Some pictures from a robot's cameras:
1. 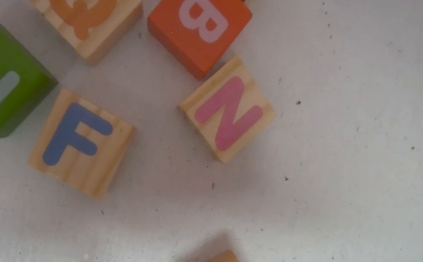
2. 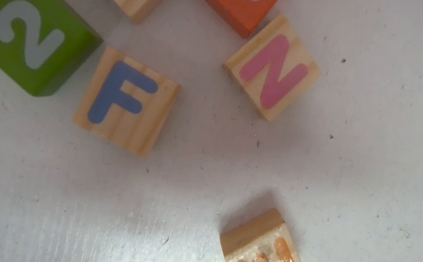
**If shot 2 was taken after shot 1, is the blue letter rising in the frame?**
yes

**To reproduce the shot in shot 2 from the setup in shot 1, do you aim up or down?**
down

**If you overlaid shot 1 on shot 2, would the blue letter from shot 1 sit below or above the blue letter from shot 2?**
below

